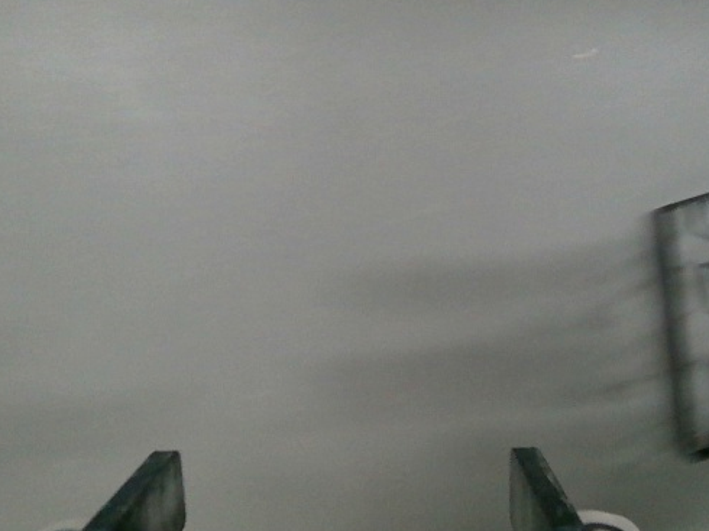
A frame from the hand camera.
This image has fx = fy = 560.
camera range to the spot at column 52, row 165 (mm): 394
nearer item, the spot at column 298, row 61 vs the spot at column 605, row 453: spot at column 298, row 61
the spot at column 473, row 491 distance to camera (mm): 463
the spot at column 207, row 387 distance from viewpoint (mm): 430
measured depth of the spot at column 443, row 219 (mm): 420
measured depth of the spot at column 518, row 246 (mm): 428
